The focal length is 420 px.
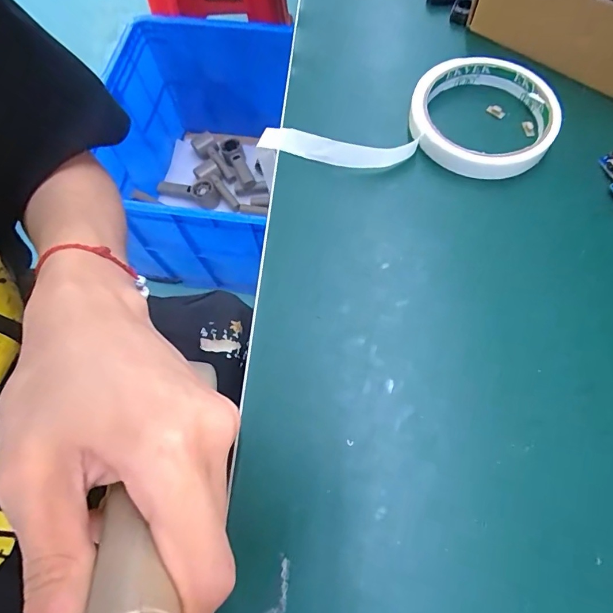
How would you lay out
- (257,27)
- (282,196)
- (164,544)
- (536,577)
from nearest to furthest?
1. (164,544)
2. (536,577)
3. (282,196)
4. (257,27)

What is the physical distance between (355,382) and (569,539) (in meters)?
0.117

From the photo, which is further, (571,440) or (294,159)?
(294,159)

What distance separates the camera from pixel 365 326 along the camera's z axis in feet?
0.748

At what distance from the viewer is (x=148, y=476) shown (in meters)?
0.133

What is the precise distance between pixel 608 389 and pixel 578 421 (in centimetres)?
2.4

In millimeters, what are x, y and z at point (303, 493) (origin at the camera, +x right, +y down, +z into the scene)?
(-1, 87, 201)

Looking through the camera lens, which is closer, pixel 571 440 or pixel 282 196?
pixel 571 440

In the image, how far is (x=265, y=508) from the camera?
19.8cm

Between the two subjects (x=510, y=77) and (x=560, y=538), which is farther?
(x=510, y=77)

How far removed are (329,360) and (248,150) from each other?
0.917m

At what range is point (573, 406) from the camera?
20.6 cm

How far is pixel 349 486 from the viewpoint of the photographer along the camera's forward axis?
200 mm

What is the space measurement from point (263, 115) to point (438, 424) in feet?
3.489

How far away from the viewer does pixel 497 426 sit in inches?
8.06

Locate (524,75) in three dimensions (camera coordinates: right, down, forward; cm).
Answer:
(14.5, -15.4, 26.6)

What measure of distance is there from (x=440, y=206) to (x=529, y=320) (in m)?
0.087

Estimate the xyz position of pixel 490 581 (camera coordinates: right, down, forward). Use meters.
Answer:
(0.080, 0.119, 0.182)

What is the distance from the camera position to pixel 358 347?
8.81 inches

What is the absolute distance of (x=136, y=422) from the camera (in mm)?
139

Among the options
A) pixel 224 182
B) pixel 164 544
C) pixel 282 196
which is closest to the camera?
pixel 164 544

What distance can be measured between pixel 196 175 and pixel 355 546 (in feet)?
3.211

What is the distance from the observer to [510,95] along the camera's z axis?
0.914 feet
